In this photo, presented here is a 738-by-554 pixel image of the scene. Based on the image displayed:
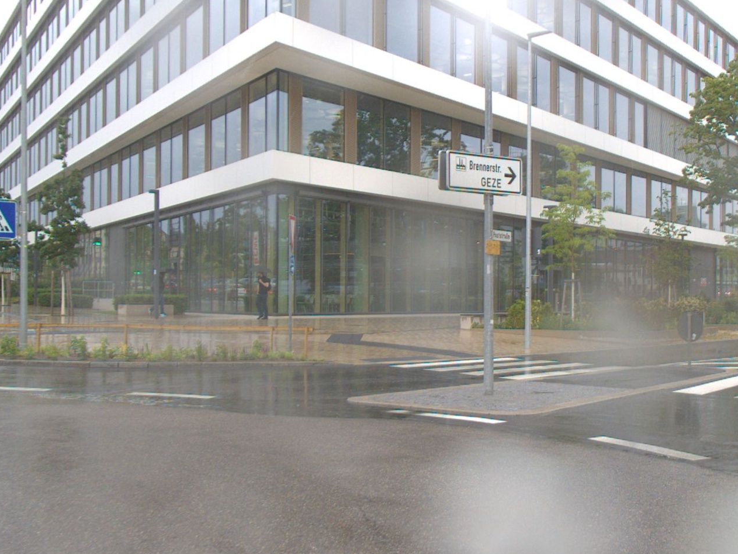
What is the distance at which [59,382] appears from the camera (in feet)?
68.9

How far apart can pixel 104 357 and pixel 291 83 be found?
2118cm

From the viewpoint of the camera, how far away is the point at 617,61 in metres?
13.8

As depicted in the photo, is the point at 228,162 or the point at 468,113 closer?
the point at 228,162

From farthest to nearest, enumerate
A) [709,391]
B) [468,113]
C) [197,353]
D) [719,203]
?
[719,203], [468,113], [197,353], [709,391]

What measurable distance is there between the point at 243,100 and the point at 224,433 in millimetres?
32279

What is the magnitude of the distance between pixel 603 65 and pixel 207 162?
33.2m

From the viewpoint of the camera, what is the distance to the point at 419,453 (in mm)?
8886

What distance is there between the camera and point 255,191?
39.7m

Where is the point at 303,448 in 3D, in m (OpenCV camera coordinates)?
(-0.63, 1.58, 9.19)

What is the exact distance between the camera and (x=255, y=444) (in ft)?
30.7

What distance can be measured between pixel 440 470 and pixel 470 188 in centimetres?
664

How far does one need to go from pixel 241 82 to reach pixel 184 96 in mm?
4739

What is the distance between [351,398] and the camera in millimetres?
13812

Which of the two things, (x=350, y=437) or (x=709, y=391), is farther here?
(x=709, y=391)

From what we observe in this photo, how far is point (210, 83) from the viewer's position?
40387 millimetres

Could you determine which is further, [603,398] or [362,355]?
[362,355]

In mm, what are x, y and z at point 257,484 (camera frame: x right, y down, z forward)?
(-853, 1525, 7353)

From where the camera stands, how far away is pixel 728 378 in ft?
56.3

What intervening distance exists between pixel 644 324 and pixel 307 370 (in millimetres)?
13740

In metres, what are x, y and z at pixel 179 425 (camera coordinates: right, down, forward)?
(-2.15, 1.60, 10.89)

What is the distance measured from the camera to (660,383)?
15.9 m

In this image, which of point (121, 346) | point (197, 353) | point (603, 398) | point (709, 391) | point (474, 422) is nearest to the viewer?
point (474, 422)
